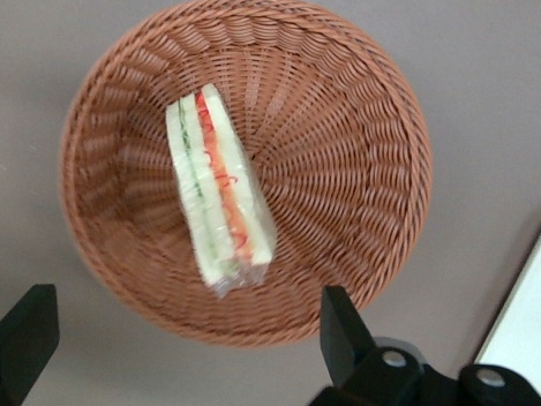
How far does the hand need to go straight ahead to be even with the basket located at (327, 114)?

8.8 in.

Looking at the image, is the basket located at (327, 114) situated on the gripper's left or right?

Right.

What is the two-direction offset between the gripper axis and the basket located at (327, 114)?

Right 3.9 in, up 1.8 in.

